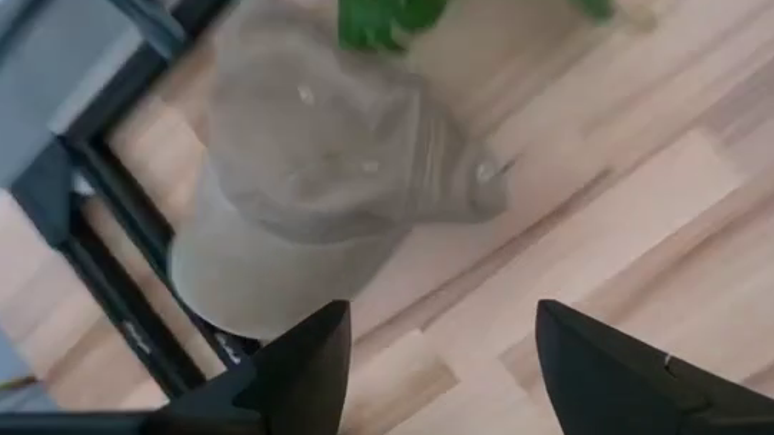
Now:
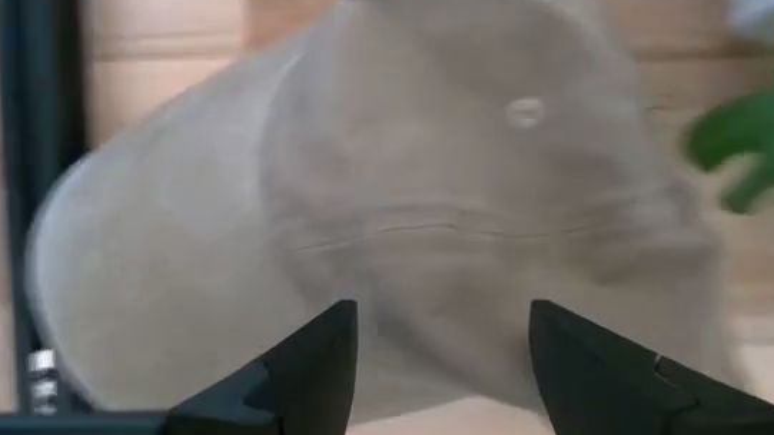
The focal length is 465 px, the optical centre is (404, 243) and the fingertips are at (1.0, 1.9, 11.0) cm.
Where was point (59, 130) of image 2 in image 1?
[154, 229]
